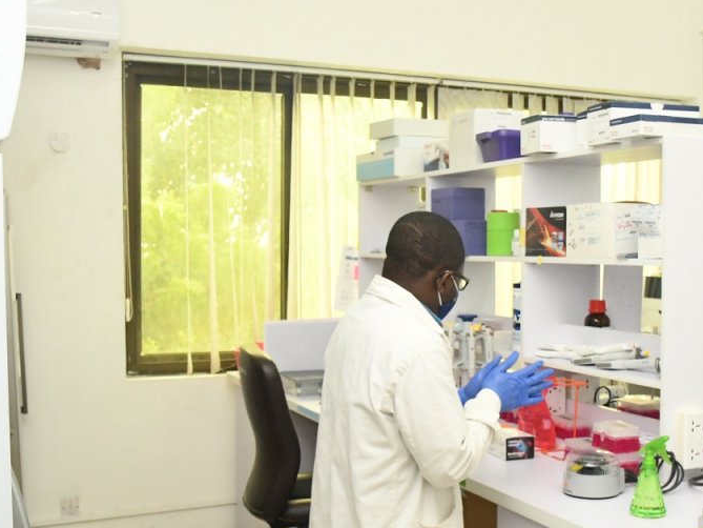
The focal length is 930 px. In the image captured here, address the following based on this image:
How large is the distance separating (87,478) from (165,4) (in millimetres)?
2056

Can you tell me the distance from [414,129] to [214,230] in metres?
1.04

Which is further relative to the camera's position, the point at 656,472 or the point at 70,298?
the point at 70,298

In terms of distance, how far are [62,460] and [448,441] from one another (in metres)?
2.45

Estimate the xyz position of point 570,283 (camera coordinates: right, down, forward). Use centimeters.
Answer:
(72, 6, 303)

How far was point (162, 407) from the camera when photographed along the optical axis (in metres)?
4.13

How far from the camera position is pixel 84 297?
157 inches

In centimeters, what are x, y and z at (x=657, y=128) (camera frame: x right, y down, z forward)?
(82, -36, 246)

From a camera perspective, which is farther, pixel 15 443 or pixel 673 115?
pixel 15 443

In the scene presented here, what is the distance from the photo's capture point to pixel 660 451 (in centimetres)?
226

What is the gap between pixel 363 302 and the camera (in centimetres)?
224

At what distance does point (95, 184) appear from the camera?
13.1 feet

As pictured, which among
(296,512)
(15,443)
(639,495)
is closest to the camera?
(639,495)

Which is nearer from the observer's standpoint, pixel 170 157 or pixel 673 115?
pixel 673 115

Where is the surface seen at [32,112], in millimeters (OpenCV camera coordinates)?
(-1318, -626, 3901)

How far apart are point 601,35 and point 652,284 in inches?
59.8

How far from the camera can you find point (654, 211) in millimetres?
2543

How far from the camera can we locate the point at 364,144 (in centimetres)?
448

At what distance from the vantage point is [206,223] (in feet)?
13.7

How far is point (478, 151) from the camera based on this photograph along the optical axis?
3.27 metres

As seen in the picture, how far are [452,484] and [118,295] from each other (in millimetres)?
2318

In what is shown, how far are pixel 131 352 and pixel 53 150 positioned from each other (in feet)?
3.07

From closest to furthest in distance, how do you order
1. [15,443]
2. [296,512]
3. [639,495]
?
1. [639,495]
2. [296,512]
3. [15,443]
